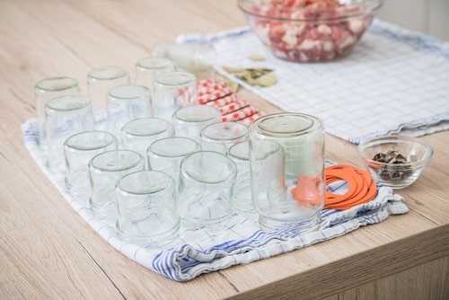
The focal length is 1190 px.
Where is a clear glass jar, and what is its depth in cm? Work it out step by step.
Position in the image: (287, 171)
Edges: (286, 112), (290, 232)
Size in the image = sqrt((290 - 286)^2 + (232 - 112)^2) = 120 px
True size ≈ 15.8 cm
Depth = focal length * true size / size in the image = 1190 * 15.8 / 120 = 156.7 cm
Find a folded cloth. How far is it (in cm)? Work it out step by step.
Position in the image: (224, 237)
Edges: (73, 207), (407, 210)
Size in the image = sqrt((407 - 73)^2 + (210 - 207)^2) = 334 px
True size ≈ 44.2 cm
Depth = focal length * true size / size in the image = 1190 * 44.2 / 334 = 157.5 cm
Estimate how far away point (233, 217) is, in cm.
163.6
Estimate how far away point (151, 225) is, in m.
1.587
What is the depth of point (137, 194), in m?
1.557
